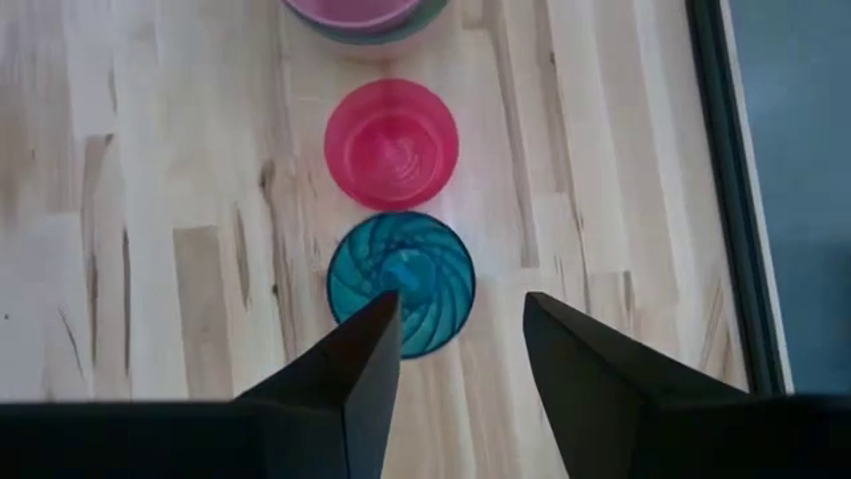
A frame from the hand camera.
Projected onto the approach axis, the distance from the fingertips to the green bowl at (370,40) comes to 33.6 cm.
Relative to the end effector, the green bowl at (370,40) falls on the left.
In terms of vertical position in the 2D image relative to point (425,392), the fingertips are further up.
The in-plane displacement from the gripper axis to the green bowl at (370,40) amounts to 6.2 cm to the left and 8.9 cm up.
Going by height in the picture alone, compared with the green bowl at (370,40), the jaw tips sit lower.
